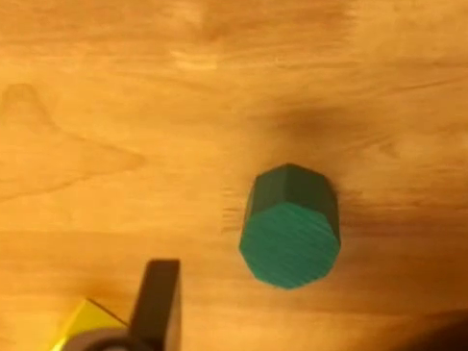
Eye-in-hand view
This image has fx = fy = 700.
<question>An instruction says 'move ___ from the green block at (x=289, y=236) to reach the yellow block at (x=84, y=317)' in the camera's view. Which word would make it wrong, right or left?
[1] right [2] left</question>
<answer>[1]</answer>
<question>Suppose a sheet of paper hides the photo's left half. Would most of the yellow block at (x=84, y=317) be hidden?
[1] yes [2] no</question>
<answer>[1]</answer>
